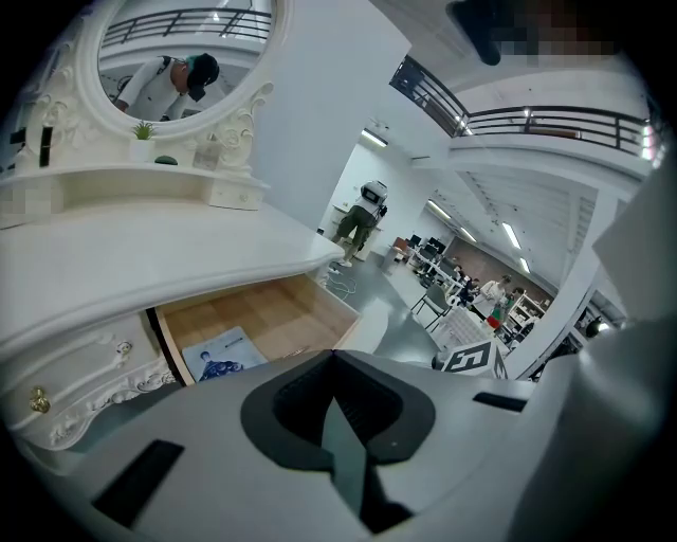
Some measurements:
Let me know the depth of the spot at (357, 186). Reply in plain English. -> 10.3 feet, roughly.
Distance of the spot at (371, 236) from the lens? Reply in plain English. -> Estimated at 9.8 feet.
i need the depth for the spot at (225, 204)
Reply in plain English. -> Around 1.2 feet.
